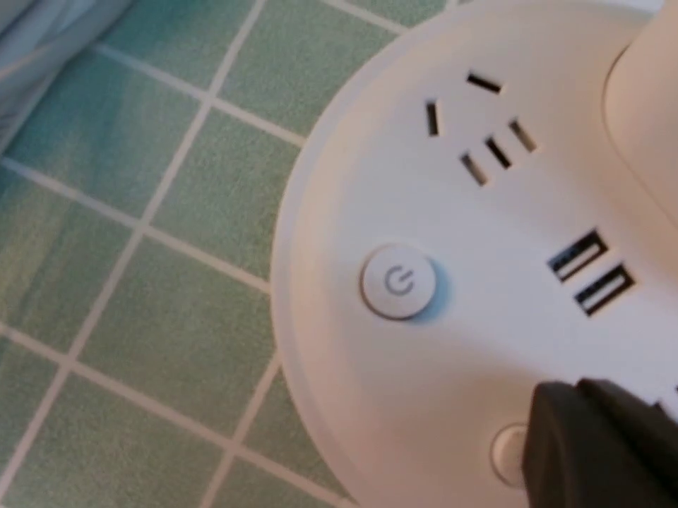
i need the depth for point (227, 312)
A. 0.074 metres B. 0.016 metres C. 0.161 metres D. 0.034 metres
Answer:
C
i need the depth for point (357, 345)
A. 0.279 metres B. 0.128 metres
Answer:
B
i need the depth for point (597, 78)
A. 1.425 metres B. 0.295 metres C. 0.134 metres D. 0.649 metres
Answer:
C
i need the depth for point (89, 184)
A. 0.091 metres B. 0.166 metres C. 0.304 metres D. 0.050 metres
Answer:
B
i need the depth for point (328, 476)
A. 0.155 metres B. 0.278 metres C. 0.496 metres
Answer:
A
i need the depth for point (570, 388)
A. 0.065 metres B. 0.117 metres
Answer:
B
Can you tell how far point (440, 144) is from the camera?
A. 0.133 metres B. 0.068 metres C. 0.035 metres D. 0.018 metres
Answer:
A
